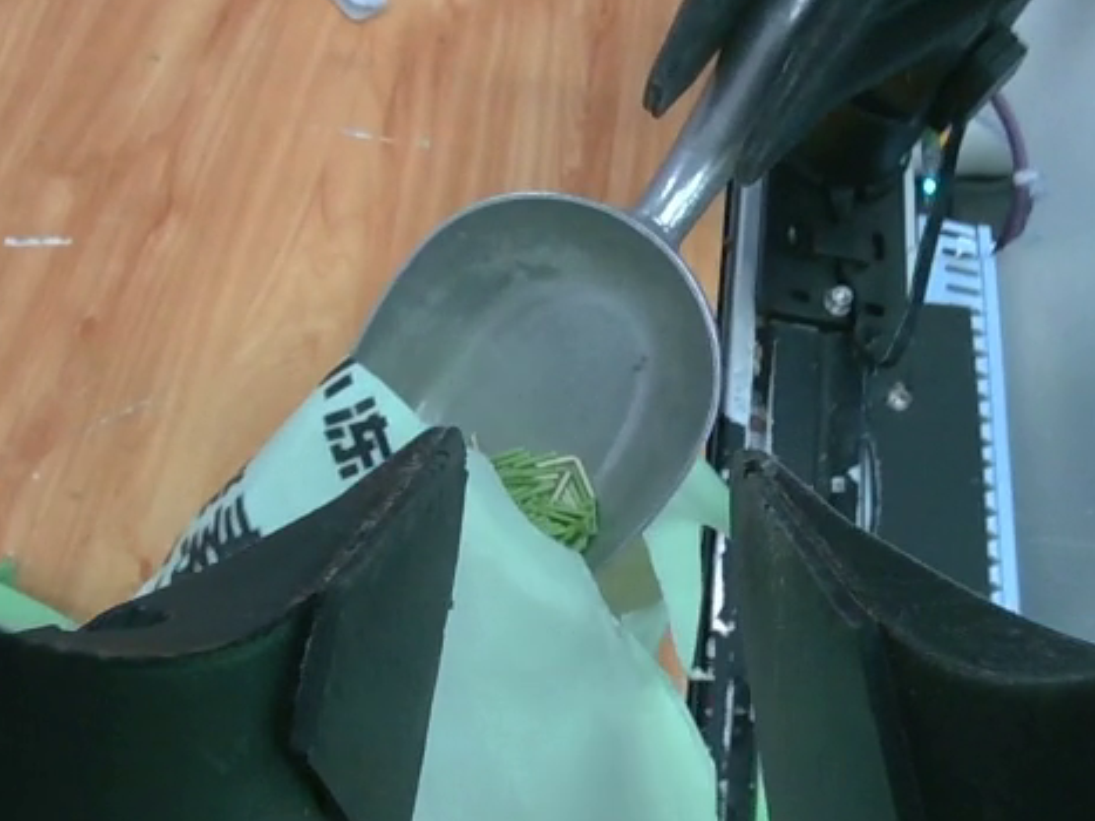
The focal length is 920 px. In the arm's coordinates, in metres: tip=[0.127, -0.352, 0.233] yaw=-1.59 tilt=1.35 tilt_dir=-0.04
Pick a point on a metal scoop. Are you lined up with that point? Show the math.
Metal scoop: at (545, 324)
Going straight down, the gripper lands at: (569, 542)
Error right in the image ≈ -0.008 m
Error up in the image ≈ 0.057 m
Image right, in the arm's axes = (cos(yaw), sin(yaw)) = (cos(-1.59), sin(-1.59)) = (-0.019, -1.000)
Image up, in the arm's axes = (-sin(yaw), cos(yaw)) = (1.000, -0.019)
Move = error right × image right + error up × image up = -0.008 × (-0.019, -1.000) + 0.057 × (1.000, -0.019) = (0.057, 0.007) m
Goal = tip + move = (0.127, -0.352) + (0.057, 0.007) = (0.184, -0.345) m
Distance to move = √(0.057² + 0.007²) = 0.057 m
Lined up (within 0.02 m)? 0.057 ≥ 0.02, so no
